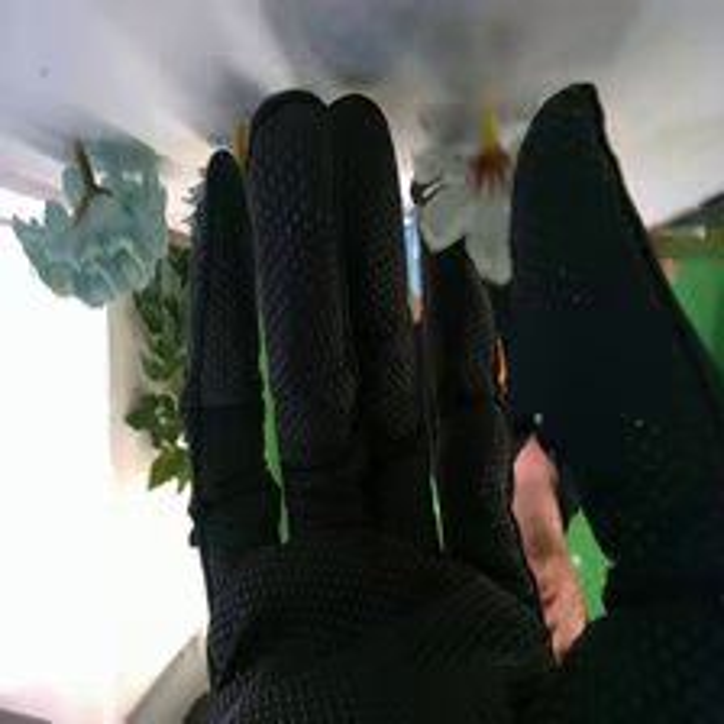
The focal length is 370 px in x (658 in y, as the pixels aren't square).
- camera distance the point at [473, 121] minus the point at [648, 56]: 0.02 metres
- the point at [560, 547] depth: 0.69 metres
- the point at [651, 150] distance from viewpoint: 0.13 metres
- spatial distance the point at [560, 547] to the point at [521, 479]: 0.10 metres
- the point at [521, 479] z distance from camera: 0.73 metres
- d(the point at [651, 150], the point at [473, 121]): 0.07 metres
